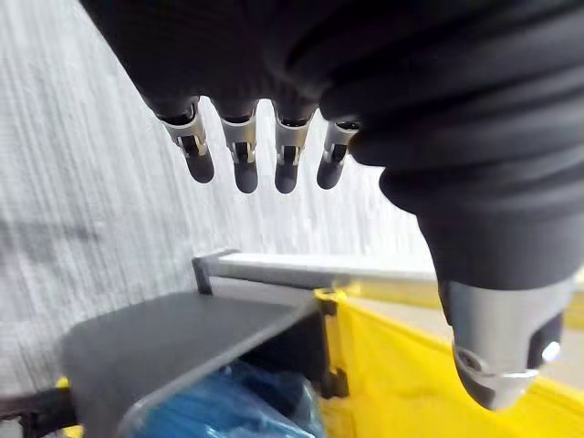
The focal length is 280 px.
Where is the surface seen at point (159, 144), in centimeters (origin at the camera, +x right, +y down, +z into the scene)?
(-27.7, -16.8, 55.1)

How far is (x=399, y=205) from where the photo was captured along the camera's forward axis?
0.071 metres

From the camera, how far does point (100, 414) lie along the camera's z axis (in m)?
0.261

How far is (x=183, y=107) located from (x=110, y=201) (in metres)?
0.497

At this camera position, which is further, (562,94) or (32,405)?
(32,405)

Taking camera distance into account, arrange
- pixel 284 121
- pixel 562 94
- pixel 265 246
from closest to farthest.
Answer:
pixel 562 94 → pixel 284 121 → pixel 265 246

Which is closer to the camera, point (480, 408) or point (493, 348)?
point (493, 348)

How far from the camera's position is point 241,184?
0.181 metres

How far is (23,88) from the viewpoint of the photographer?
42.3 cm

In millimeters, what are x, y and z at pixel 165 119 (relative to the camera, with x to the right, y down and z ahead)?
(-53, -44, 111)

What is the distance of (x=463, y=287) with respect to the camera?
7.4 cm

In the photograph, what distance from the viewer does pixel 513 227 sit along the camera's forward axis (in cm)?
5.7

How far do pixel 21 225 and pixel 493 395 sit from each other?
1.949ft

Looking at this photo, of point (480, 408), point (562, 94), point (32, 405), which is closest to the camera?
point (562, 94)

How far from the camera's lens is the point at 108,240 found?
494mm

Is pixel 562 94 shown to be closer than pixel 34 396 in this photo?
Yes

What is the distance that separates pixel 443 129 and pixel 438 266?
0.041 m

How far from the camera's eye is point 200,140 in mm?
140

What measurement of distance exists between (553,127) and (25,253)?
60.0 centimetres

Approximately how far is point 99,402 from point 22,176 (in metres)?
0.375

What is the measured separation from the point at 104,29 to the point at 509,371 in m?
0.141

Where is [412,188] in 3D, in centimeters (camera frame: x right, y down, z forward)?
(2.7, -1.0, 6.5)

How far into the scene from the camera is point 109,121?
19.56 inches
